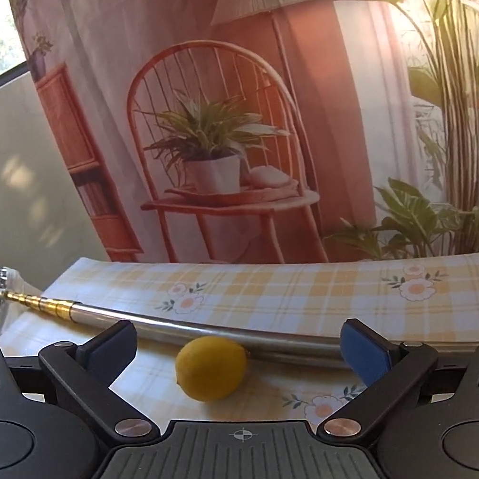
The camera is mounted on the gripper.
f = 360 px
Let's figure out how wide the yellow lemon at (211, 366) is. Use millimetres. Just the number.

58

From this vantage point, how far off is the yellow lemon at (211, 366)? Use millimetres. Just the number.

273

